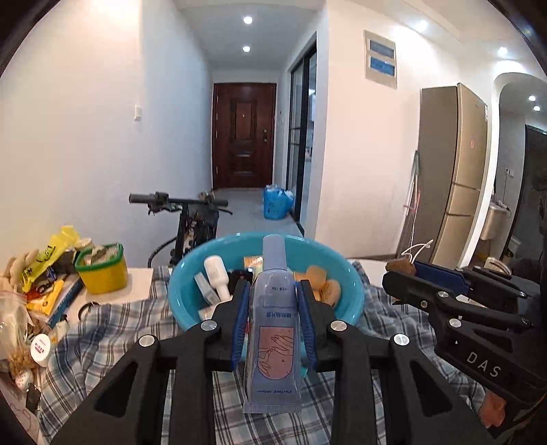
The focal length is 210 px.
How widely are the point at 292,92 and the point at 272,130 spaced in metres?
1.149

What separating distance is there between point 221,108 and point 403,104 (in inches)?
126.94

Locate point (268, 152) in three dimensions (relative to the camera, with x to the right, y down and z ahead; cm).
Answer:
(-9.2, -153.3, 391.1)

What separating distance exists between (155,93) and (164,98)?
19.4cm

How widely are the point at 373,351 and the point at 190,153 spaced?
265.9 centimetres

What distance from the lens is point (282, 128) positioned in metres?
3.201

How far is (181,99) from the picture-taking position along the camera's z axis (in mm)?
1667

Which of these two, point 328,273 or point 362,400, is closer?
point 362,400

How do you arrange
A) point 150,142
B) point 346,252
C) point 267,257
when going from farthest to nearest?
1. point 346,252
2. point 150,142
3. point 267,257

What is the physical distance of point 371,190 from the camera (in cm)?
160.8

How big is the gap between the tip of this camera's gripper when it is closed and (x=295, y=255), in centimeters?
36.7

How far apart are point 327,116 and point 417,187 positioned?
1.018 meters

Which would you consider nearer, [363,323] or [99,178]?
[363,323]

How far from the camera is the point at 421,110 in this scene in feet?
4.275

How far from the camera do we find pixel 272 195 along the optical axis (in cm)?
272.1

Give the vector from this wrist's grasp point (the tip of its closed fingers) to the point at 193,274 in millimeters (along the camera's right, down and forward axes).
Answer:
(-158, 51, 259)

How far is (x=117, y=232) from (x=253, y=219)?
200.7 centimetres

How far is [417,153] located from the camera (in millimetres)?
1480

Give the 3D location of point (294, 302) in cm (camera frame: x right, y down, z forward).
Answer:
(1.2, 4.0, 11.3)

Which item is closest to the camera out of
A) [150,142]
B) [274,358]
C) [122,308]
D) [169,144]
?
[274,358]

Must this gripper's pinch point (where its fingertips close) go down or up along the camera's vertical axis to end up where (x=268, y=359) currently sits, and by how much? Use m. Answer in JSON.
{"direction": "down", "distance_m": 0.035}

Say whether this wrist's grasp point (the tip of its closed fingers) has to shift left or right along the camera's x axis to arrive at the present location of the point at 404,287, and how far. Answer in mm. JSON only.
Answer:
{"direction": "right", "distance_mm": 86}

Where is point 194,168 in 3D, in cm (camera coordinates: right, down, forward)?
(-102.5, -80.9, 250.5)

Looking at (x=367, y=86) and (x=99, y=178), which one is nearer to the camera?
(x=99, y=178)

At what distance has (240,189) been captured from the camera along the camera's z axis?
13.644ft

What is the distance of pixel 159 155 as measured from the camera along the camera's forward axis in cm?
137.7

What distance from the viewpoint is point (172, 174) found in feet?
5.692
